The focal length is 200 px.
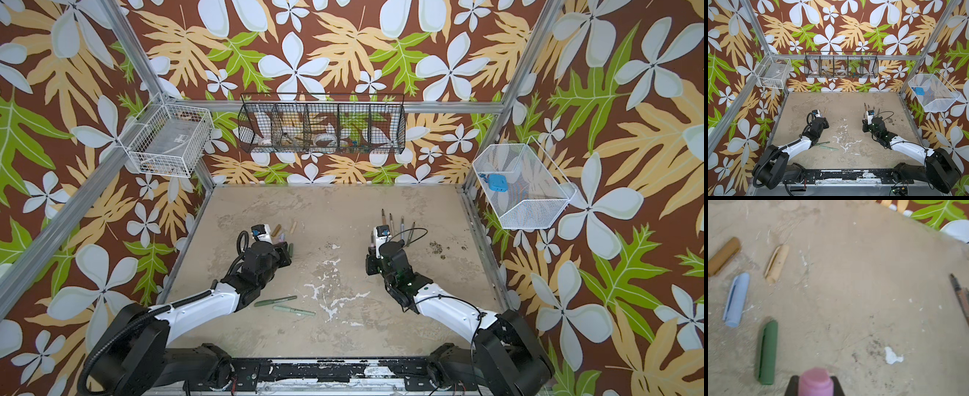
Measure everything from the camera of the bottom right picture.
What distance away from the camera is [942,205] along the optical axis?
522 millimetres

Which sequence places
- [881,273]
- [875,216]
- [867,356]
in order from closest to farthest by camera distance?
[867,356] → [881,273] → [875,216]

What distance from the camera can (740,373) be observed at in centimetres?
18.6

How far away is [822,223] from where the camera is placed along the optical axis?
335 mm

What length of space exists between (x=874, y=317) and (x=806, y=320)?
0.351ft

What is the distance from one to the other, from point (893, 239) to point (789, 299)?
27.4 centimetres

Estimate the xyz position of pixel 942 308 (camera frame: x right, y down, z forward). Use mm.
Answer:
(186, 16, 394)

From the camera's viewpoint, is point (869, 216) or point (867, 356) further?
point (869, 216)

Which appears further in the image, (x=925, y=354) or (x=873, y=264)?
(x=873, y=264)

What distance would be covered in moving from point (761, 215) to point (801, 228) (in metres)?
0.06

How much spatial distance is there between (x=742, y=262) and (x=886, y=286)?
228 millimetres

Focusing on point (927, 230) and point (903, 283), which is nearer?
point (903, 283)

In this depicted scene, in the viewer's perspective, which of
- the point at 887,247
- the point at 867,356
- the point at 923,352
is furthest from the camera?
the point at 887,247

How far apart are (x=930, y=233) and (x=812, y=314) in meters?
0.41

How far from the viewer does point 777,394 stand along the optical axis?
19.6 cm

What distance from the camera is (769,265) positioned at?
24.2 cm

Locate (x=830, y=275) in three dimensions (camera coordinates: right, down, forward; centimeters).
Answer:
(-1.3, -3.2, 29.4)

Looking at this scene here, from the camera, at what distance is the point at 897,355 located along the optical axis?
29.3cm

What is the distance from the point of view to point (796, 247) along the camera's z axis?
11.11 inches

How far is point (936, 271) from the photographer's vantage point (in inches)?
17.49

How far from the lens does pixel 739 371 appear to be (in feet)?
0.61

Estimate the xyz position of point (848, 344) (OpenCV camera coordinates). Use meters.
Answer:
(0.011, 0.053, 0.260)

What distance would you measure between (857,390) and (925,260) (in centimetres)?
31.1
